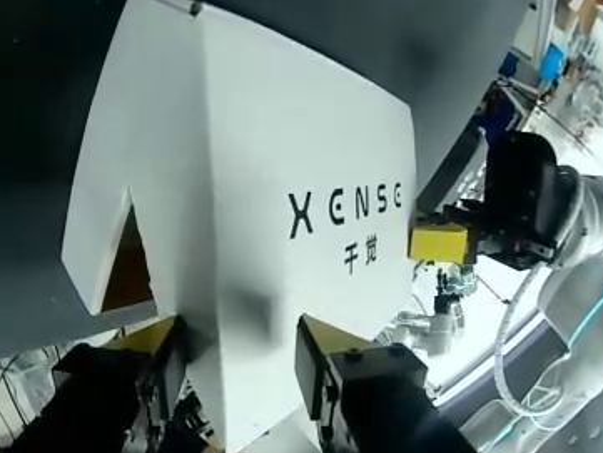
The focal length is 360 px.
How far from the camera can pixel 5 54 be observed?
2.80 inches

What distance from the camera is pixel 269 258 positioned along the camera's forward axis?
0.12 m

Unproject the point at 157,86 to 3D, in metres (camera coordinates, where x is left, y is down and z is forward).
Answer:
(0.043, -0.043, 0.094)

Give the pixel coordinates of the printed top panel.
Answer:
(261, 119)

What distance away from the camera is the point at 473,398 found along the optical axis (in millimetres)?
4031

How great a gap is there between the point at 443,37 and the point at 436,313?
1342 mm

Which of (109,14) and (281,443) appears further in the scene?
(281,443)

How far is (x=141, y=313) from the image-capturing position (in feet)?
0.81

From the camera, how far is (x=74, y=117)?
4.26 inches

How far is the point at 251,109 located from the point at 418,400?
9.8 cm

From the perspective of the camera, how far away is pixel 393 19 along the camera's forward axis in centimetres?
21.4

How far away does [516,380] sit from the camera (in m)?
3.67

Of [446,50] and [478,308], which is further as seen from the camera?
[478,308]

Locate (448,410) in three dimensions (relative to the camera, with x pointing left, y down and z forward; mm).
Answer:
(-2132, 2550, 4127)

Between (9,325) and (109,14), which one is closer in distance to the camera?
(109,14)

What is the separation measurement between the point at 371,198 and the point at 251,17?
116 mm

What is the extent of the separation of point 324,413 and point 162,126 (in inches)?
3.80

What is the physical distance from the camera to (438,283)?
4.812 feet
